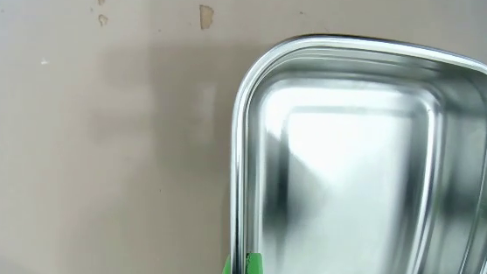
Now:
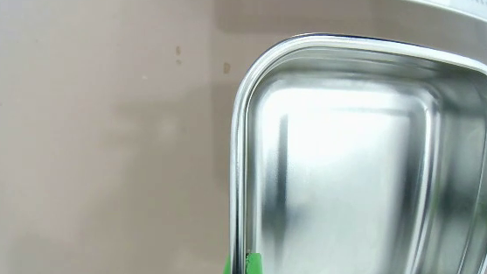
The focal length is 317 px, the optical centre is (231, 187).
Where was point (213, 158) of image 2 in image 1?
[193, 215]
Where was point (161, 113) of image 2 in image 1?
[79, 130]
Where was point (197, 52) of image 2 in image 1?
out of view
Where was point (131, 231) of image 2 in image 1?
out of view
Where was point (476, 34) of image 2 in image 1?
out of view
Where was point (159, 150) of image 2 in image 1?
[87, 203]
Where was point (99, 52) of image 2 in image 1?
out of view
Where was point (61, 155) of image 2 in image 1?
out of view
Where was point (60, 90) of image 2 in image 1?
out of view
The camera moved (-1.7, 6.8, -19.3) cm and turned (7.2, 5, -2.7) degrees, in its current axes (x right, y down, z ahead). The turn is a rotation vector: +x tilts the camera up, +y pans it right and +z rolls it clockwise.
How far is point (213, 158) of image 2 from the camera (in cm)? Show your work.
In image 1: (193, 215)
Lens distortion: small
Corrected for the turn = (193, 215) rotated by (-7.2, -5, 2.7) degrees = (161, 254)
Shift in y = 254 − 158 = 96 px
Pixels from centre = 254 − 187 = 67 px
Depth = (focal length × move down − pixels from centre × move ahead) ÷ shift = (317 × 6.8 − 67 × (-19.3)) ÷ 96 = (2155.6 − (-1293.1)) ÷ 96 = 3448.7 ÷ 96 = 35.9 cm
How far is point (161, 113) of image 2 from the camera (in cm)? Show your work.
In image 1: (79, 130)
Lens distortion: too large to triangulate
Depth ≈ 34.6 cm
